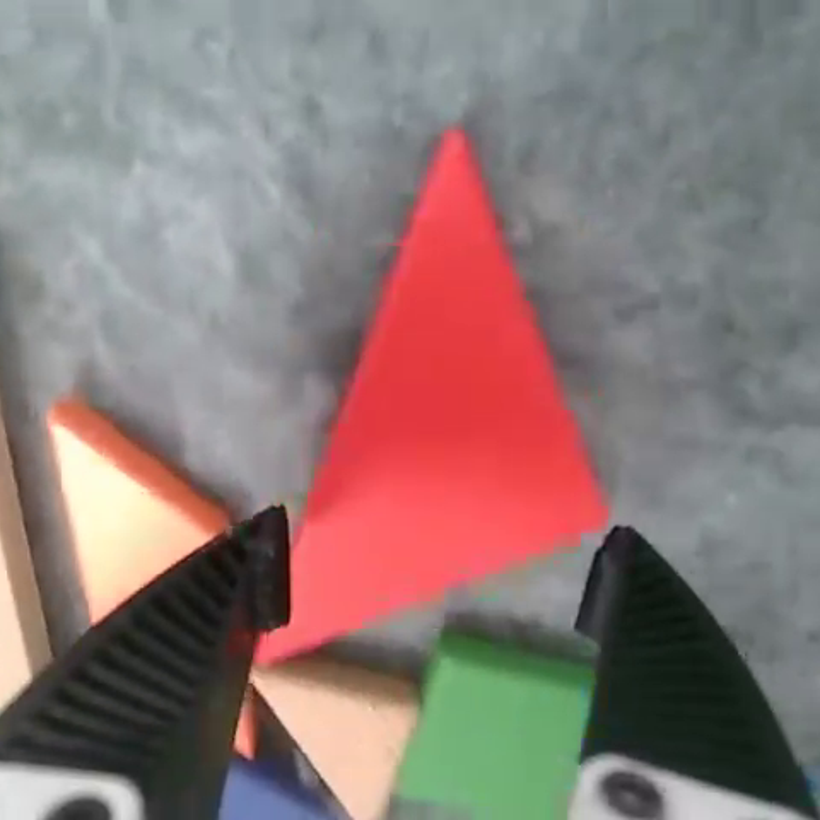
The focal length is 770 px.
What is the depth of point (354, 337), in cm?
12.9
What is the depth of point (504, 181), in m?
0.119
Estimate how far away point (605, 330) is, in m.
0.127
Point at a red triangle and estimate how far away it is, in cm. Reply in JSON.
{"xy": [455, 412], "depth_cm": 12.7}
